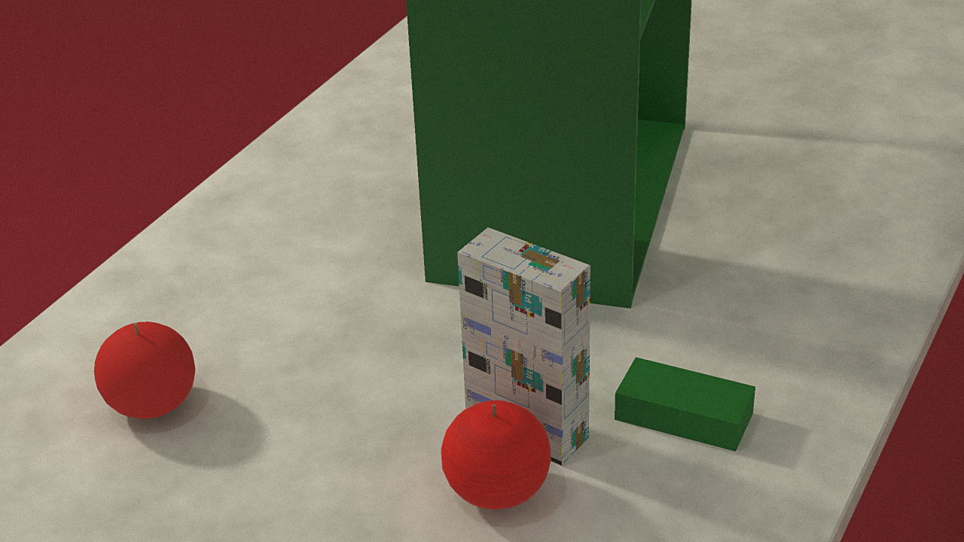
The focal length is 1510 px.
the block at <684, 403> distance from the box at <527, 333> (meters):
0.15
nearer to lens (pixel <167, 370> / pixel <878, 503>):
pixel <167, 370>
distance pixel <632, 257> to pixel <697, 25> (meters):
0.54
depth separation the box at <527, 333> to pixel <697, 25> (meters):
0.63
